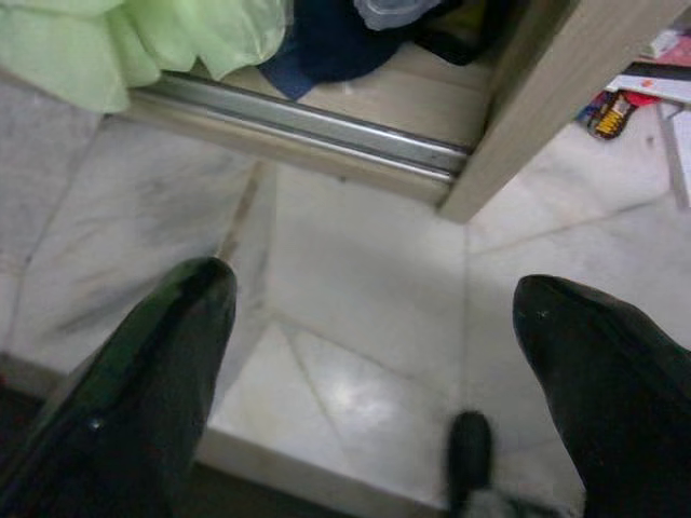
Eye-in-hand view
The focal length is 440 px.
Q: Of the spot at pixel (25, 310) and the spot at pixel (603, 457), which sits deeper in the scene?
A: spot at pixel (25, 310)
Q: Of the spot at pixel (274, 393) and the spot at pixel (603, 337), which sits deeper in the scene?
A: spot at pixel (274, 393)
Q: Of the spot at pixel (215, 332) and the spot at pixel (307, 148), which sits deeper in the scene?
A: spot at pixel (307, 148)
